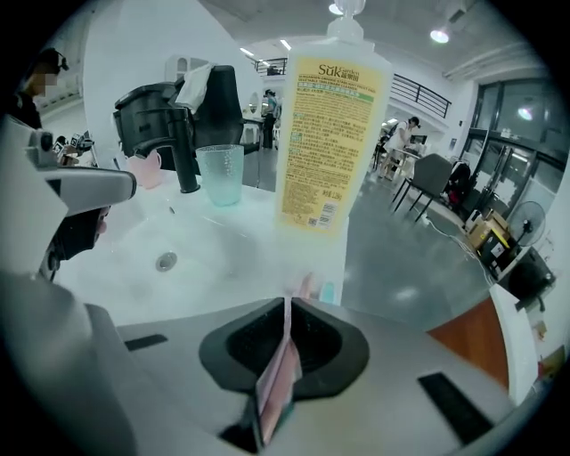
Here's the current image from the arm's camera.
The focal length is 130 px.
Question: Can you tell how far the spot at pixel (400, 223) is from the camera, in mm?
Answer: 1298 millimeters

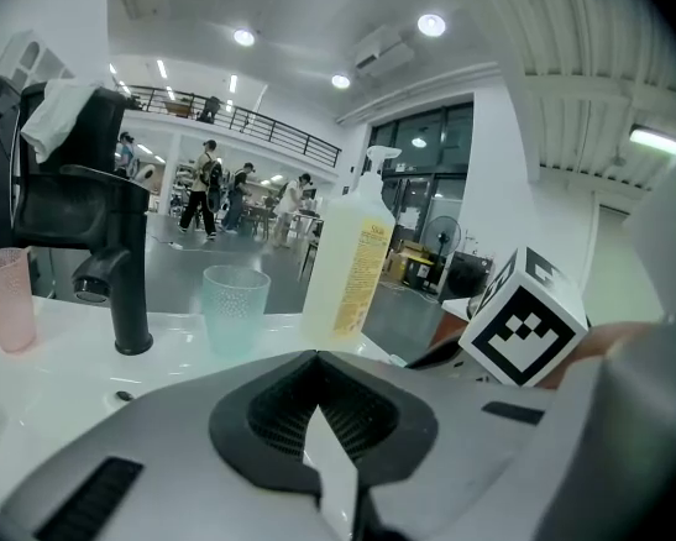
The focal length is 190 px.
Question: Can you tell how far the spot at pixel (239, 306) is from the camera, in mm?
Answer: 176 millimeters

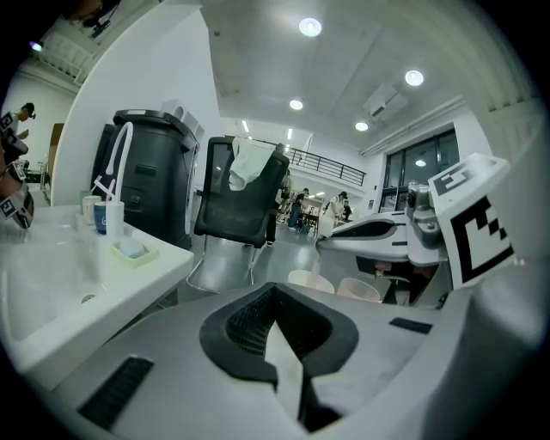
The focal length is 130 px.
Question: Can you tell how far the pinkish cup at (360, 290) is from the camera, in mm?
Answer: 216 millimeters

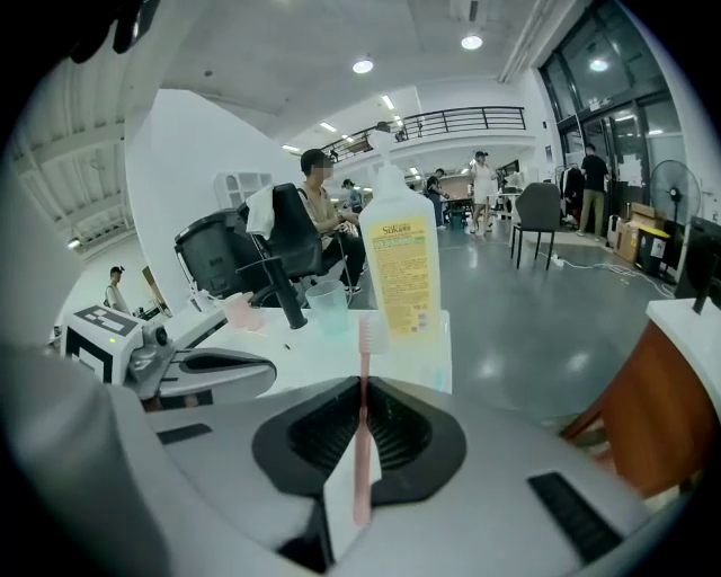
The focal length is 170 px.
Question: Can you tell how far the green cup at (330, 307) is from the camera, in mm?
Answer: 313 millimeters

